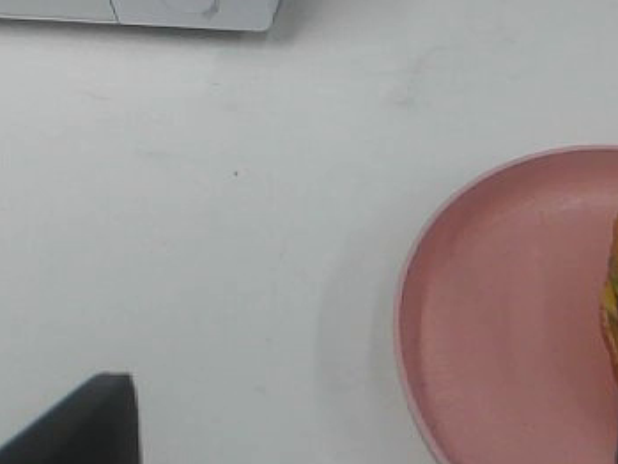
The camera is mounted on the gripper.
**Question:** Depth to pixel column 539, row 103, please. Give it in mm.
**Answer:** Roughly 486 millimeters.

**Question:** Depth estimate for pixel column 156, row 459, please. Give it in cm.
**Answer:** Somewhere near 38.2 centimeters.

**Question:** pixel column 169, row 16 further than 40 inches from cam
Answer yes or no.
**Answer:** no

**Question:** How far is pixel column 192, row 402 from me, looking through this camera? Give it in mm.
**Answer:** It's 395 millimeters away.

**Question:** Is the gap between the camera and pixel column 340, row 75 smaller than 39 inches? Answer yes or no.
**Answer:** yes

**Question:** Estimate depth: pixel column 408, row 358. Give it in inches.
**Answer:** Somewhere near 15.0 inches.

